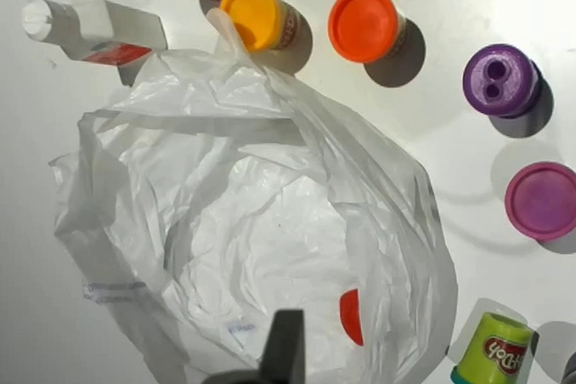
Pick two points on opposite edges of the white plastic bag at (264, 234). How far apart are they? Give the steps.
Real span ≈ 26.7 cm
Opposite edges: (136, 344), (381, 134)
Span in pixels = √((381 − 136)² + (344 − 134)²) = 323 px
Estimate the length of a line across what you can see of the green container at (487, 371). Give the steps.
Real span ≈ 3.9 cm
Opposite edges: (467, 348), (520, 368)
Span in pixels = √((520 − 467)² + (368 − 348)²) = 57 px
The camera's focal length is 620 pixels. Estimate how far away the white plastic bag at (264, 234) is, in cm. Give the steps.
Depth = focal length × real span / span in pixels = 620 × 26.7 / 323 = 51.3 cm
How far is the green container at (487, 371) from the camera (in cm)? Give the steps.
Depth = focal length × real span / span in pixels = 620 × 3.9 / 57 = 42.4 cm
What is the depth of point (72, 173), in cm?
52.8
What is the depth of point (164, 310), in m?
0.57
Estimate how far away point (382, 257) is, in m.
0.46
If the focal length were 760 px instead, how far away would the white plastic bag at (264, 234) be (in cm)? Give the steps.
Depth = focal length × real span / span in pixels = 760 × 26.7 / 323 = 62.8 cm
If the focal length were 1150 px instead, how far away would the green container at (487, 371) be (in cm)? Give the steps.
Depth = focal length × real span / span in pixels = 1150 × 3.9 / 57 = 78.7 cm
